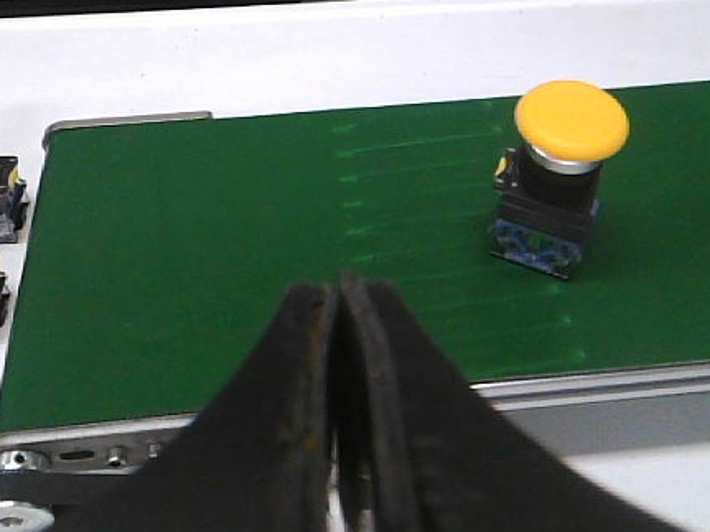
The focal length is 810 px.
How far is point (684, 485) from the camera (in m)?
0.335
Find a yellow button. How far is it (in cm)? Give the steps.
Pixel: (567, 119)
Endpoints: (516, 121), (626, 121)
Apparent size = 626 - 516 = 110 px
Physical size ~ 3.8 cm
Distance = focal length * physical size / apparent size = 810 * 3.8 / 110 = 28.0 cm
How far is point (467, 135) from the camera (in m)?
0.379
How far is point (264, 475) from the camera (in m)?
0.068
